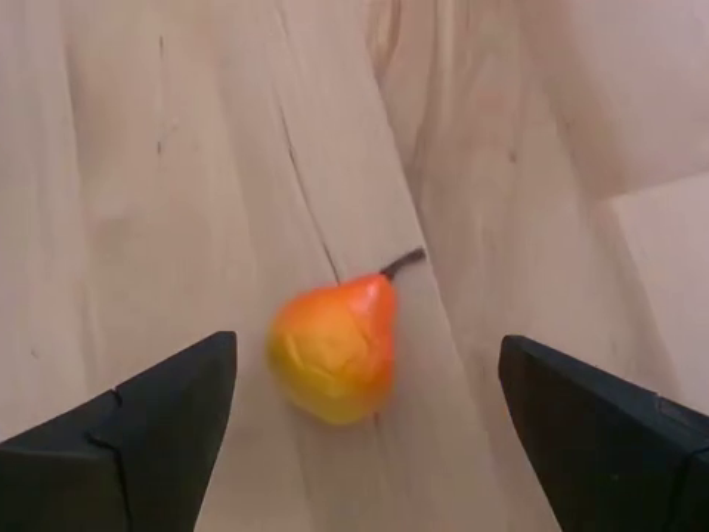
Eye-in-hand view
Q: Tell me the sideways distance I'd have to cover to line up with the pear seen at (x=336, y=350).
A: That's 9 millimeters to the left.
